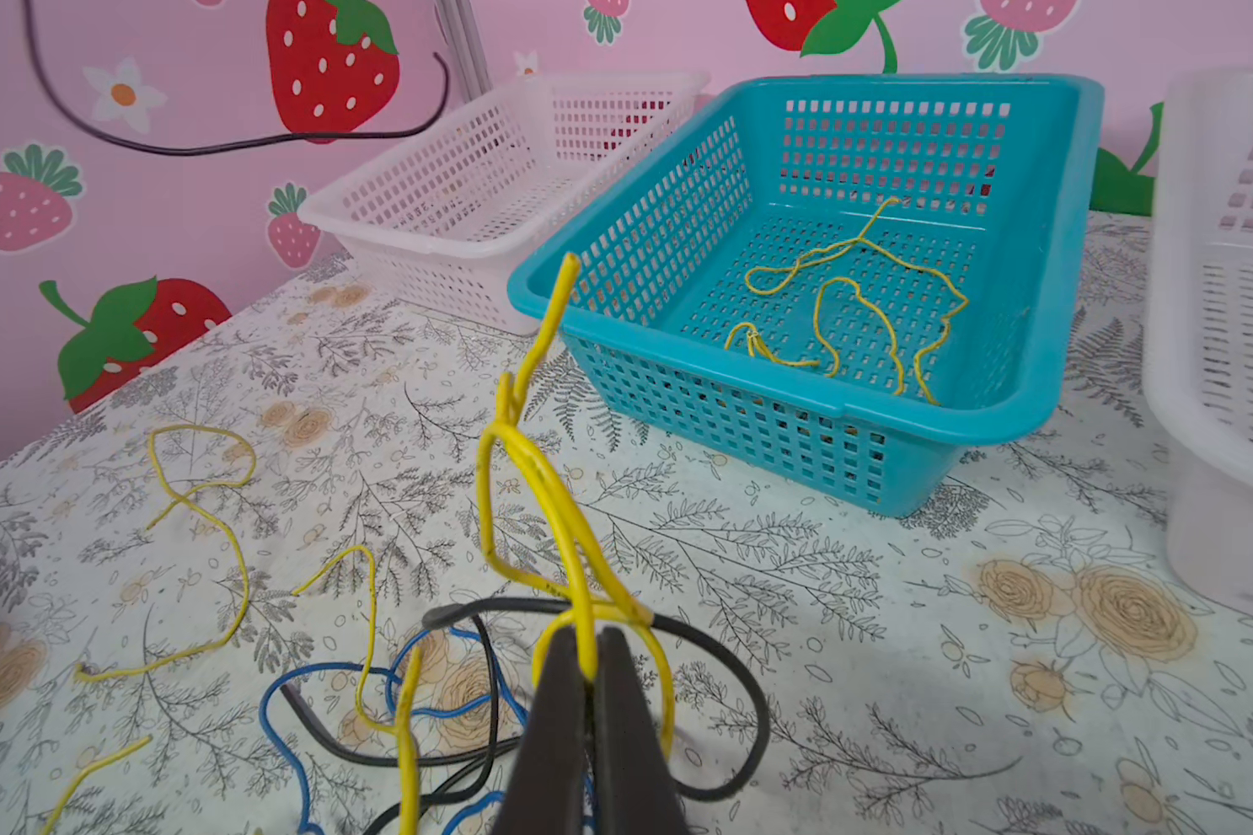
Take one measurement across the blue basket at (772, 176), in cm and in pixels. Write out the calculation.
Physical size ≈ 26.2 cm
Edge pixels: (555, 235), (1073, 309)
Size in pixels = √((1073 − 555)² + (309 − 235)²) = 523 px
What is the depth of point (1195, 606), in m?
0.24
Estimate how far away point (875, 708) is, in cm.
23.2
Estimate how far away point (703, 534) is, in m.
0.31
